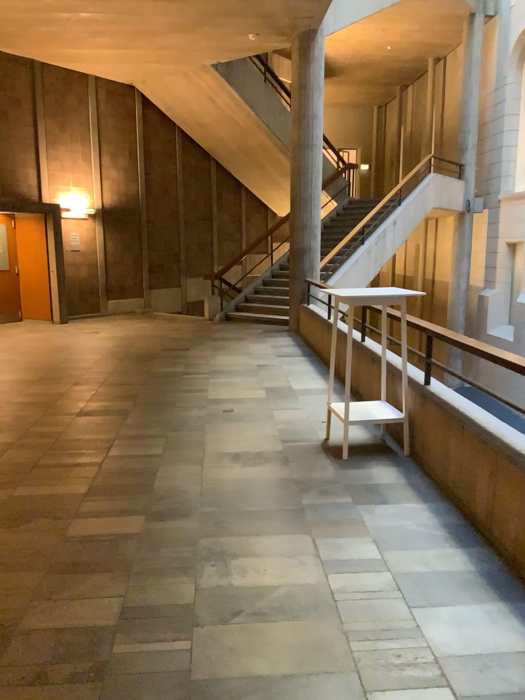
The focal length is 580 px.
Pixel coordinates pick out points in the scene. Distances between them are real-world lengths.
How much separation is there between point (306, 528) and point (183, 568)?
28.7 inches

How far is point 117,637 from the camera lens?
2.26 metres

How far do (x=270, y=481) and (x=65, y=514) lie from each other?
1.25 metres

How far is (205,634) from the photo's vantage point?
2.28 m

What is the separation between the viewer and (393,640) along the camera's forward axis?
88.4 inches

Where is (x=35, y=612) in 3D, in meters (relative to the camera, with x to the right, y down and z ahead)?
(-0.93, 1.12, 2.41)

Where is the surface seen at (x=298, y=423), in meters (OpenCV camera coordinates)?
(0.31, 0.68, 4.86)

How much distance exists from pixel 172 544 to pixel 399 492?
1.45 metres

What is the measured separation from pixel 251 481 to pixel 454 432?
4.24 ft

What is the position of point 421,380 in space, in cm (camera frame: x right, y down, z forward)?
(114, 27, 416)

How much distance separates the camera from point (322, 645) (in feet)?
7.25

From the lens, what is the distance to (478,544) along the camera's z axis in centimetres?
299

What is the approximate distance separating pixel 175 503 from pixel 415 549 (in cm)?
138

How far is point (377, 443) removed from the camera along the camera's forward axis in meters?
4.40

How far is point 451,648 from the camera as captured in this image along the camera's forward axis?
2.21 m

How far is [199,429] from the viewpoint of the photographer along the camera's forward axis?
15.5 feet

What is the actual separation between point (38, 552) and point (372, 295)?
101 inches

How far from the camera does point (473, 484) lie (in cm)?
322
